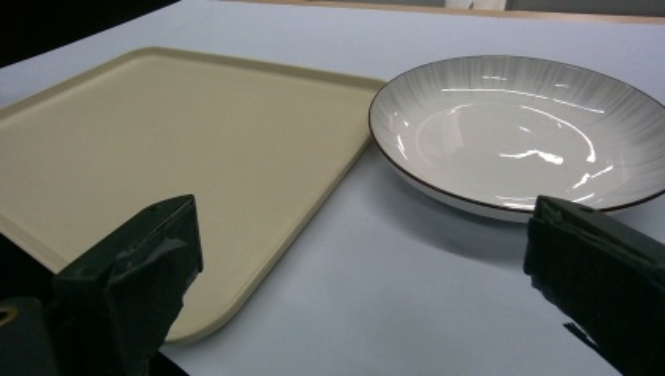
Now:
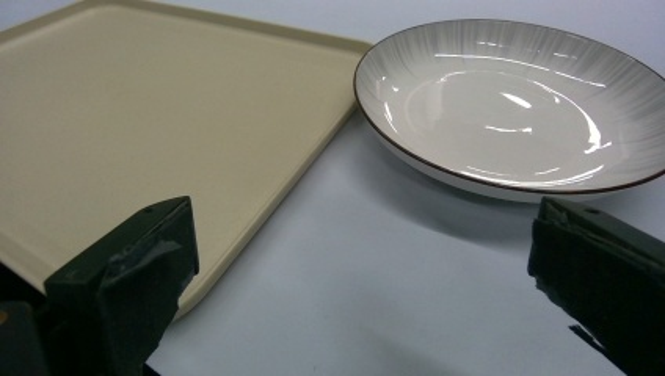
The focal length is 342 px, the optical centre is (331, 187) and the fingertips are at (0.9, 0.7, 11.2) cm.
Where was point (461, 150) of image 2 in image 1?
[469, 176]
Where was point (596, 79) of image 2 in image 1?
[599, 106]
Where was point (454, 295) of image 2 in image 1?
[464, 310]
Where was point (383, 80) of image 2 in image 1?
[395, 115]
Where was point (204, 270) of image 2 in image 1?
[234, 290]
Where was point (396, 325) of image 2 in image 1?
[411, 338]
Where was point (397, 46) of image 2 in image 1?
[408, 82]
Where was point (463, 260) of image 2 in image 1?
[473, 279]
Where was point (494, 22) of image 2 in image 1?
[498, 58]
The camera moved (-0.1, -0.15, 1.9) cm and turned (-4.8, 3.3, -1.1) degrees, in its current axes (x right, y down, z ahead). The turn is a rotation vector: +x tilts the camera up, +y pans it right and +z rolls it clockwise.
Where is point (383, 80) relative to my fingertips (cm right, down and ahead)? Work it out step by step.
Match in image 1: (395, 115)
Lens distortion: small
Without the rotation = (395, 115) rotated by (4.8, -3.3, 1.1) degrees = (378, 86)
Shift in y = 86 - 80 = 6 px, too small to triangulate
Depth ≈ 24.0 cm
Right of the camera = (x - centre x) · depth / focal length = (383 - 331) · 24.0 / 342 = 3.6 cm
Down from the camera = (y - centre y) · depth / focal length = (80 - 187) · 24.0 / 342 = -7.5 cm
From the fingertips = (right, down, depth) - fingertips = (3.6, -7.5, 24.0) - (0.9, 0.7, 11.2) = (2.7, -8.2, 12.8) cm
Between the fingers? no
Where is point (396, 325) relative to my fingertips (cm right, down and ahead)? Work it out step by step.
Match in image 1: (411, 338)
Lens distortion: small
Without the rotation = (411, 338) rotated by (4.8, -3.3, 1.1) degrees = (386, 305)
Shift in y = 305 - 325 = -20 px
Pixels from centre = 305 - 187 = 118 px
Depth = (focal length · move down - pixels from centre · move ahead) / shift = (342 · (-0.15) - 118 · 1.9) / (-20) = (-51.3 - 224.2) / (-20) = -275.5 / (-20) = 13.8 cm
Right of the camera = (x - centre x) · depth / focal length = (396 - 331) · 13.8 / 342 = 2.6 cm
Down from the camera = (y - centre y) · depth / focal length = (325 - 187) · 13.8 / 342 = 5.6 cm
From the fingertips = (right, down, depth) - fingertips = (2.6, 5.6, 13.8) - (0.9, 0.7, 11.2) = (1.7, 4.9, 2.6) cm
Between the fingers? no
